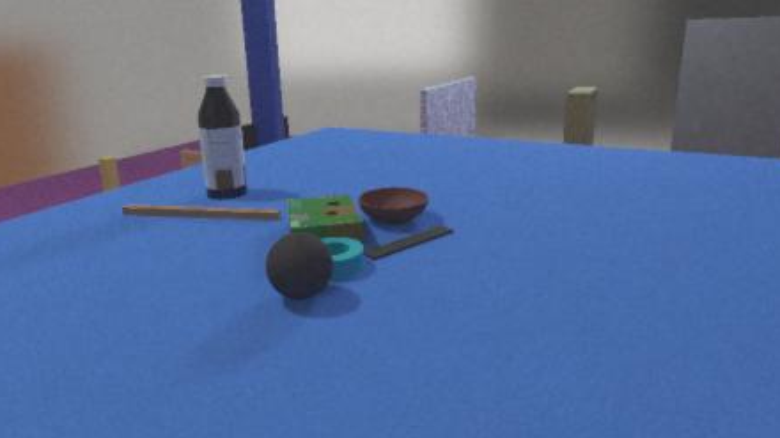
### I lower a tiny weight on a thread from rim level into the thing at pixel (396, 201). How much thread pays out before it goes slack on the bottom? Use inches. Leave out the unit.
1.0

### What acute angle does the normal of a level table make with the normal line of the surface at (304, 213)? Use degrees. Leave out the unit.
0

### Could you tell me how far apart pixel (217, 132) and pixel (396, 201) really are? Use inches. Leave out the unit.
10.1

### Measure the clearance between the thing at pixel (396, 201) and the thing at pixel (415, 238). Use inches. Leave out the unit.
0.9

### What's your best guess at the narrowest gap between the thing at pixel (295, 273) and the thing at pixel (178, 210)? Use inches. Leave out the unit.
6.9

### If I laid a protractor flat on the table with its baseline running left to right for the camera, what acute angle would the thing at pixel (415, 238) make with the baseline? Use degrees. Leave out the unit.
40

